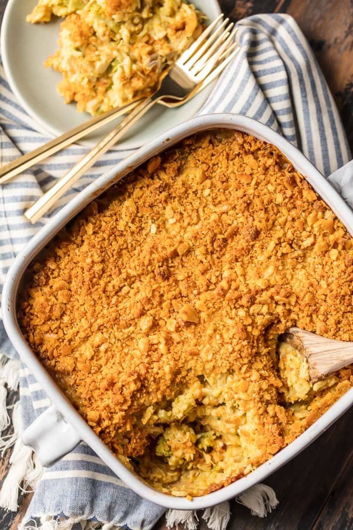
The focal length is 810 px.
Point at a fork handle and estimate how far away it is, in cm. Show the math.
Location: (85, 162)
Edges: (28, 219), (153, 98)
Apparent size = sqrt((153 - 28)**2 + (219 - 98)**2) = 174 px
Physical size ~ 12.6 cm
Depth = focal length * physical size / apparent size = 810 * 12.6 / 174 = 58.7 cm
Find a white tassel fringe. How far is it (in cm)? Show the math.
Location: (259, 500)
Edges: (236, 496), (277, 503)
Apparent size = sqrt((277 - 236)**2 + (503 - 496)**2) = 42 px
Physical size ~ 3.0 cm
Depth = focal length * physical size / apparent size = 810 * 3.0 / 42 = 57.9 cm
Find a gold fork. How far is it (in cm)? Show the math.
Location: (168, 88)
Edges: (27, 217), (234, 31)
Apparent size = sqrt((234 - 27)**2 + (217 - 31)**2) = 278 px
Physical size ~ 20.2 cm
Depth = focal length * physical size / apparent size = 810 * 20.2 / 278 = 58.9 cm
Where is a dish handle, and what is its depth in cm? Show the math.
Location: (51, 436)
Edges: (46, 409), (54, 463)
Apparent size = sqrt((54 - 46)**2 + (463 - 409)**2) = 55 px
Physical size ~ 3.5 cm
Depth = focal length * physical size / apparent size = 810 * 3.5 / 55 = 51.5 cm
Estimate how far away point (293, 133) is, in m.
0.59
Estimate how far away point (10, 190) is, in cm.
59.0
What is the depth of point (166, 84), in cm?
59.7
